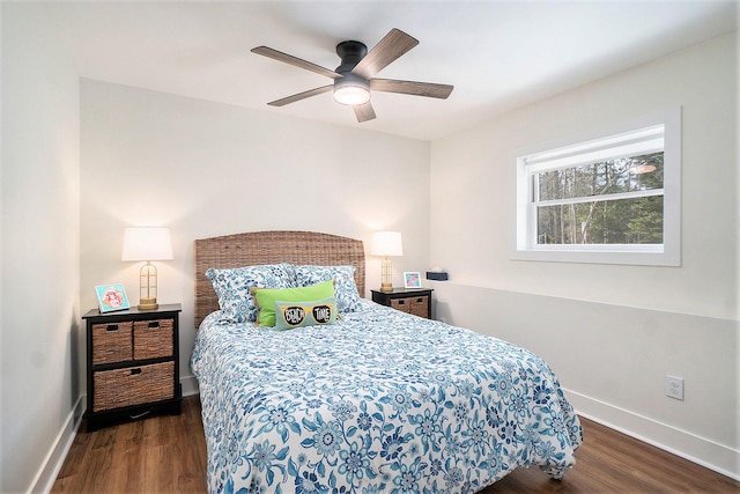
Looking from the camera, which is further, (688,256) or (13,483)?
(688,256)

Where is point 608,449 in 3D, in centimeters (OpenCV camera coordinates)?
(146, 124, 229)

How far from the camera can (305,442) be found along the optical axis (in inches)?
50.2

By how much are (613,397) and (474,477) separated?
160 cm

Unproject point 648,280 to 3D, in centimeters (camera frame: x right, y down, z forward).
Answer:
(189, 23, 254)

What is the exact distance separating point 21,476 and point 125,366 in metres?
1.02

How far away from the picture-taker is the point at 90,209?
2795 millimetres

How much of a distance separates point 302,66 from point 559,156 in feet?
7.60

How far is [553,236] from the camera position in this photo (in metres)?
3.33

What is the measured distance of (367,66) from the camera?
2094 millimetres

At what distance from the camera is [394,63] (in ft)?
8.36

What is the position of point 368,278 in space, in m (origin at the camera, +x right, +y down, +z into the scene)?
(-0.02, 0.34, 4.05)

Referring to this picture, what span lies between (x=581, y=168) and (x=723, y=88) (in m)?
1.00

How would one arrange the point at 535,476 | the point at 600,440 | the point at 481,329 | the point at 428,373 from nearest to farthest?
the point at 428,373, the point at 535,476, the point at 600,440, the point at 481,329

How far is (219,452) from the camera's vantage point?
1414 mm

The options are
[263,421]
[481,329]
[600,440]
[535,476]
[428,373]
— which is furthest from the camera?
[481,329]

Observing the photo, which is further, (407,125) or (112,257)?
(407,125)

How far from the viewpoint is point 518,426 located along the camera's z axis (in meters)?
1.77

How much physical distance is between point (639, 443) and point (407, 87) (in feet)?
8.76

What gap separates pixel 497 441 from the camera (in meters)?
1.70

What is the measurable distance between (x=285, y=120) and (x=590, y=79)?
256cm

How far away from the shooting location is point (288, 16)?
2.02 meters

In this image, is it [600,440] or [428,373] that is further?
[600,440]
